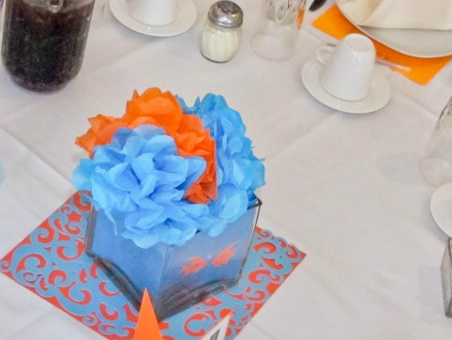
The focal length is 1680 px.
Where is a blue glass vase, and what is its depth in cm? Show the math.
Position in the image: (173, 262)
Opposite edges: (99, 266), (246, 258)
Size in the image = sqrt((246 - 99)**2 + (266 - 258)**2) = 147 px
Real size ~ 17.4 cm
Distance = focal length * real size / size in the image = 1680 * 17.4 / 147 = 198.9 cm
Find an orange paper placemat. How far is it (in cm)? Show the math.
Position in the image: (383, 52)
Opposite edges: (314, 24), (448, 61)
Size in the image = sqrt((448 - 314)**2 + (61 - 24)**2) = 139 px
Real size ~ 20.0 cm
Distance = focal length * real size / size in the image = 1680 * 20.0 / 139 = 241.7 cm
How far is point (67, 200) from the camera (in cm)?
211.8
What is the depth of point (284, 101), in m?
2.315
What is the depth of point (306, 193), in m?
2.182
